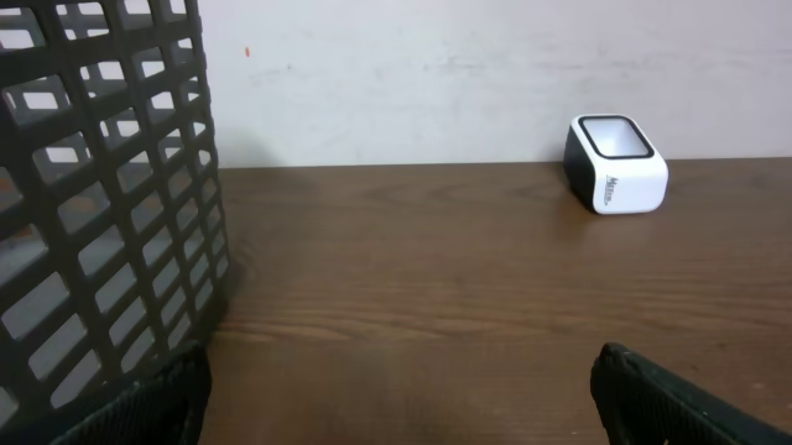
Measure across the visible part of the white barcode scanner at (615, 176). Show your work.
Physical span: about 12.6 cm
Opposite edges: (615, 115), (615, 213)
Span in pixels = 213 - 115 = 98 px
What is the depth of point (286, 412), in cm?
26.9
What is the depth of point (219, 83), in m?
0.55
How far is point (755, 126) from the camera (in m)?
0.62
